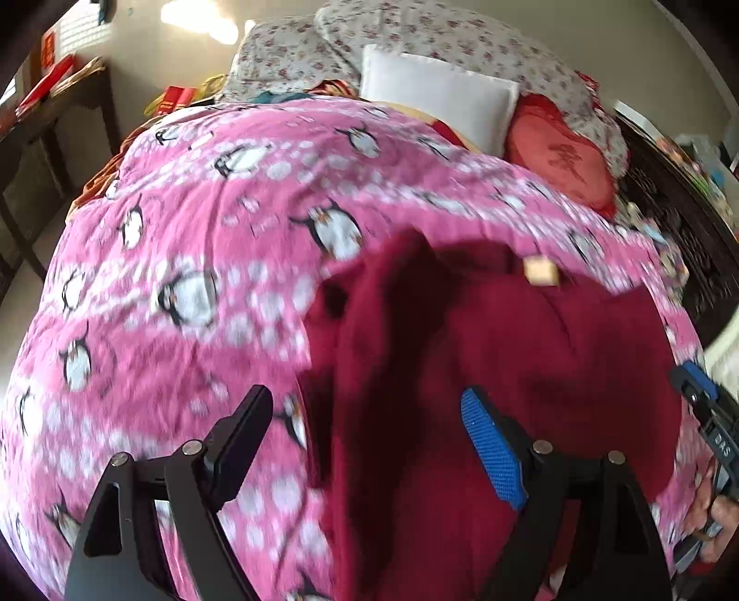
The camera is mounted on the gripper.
Looking at this photo, would you say the dark red garment near (531,352) is nearer to the camera than the small tan tag near (540,272)? Yes
For the log: distance between the pink penguin blanket near (185,241) and the dark red garment near (531,352), in cm? Approx. 25.7 cm
Range to point (331,407), in cm? Approx. 14.3 cm
For this image, is the camera closer to point (484,137) or not, when compared with point (354,217)? No
From the viewpoint of this shot, is the pink penguin blanket near (185,241) under 30 cm away? Yes
Where along the depth axis is point (557,114), counting from the camera, in cm? Approx. 55.9 cm
I need to know: is point (590,163) nearer the camera than point (322,327) is? No
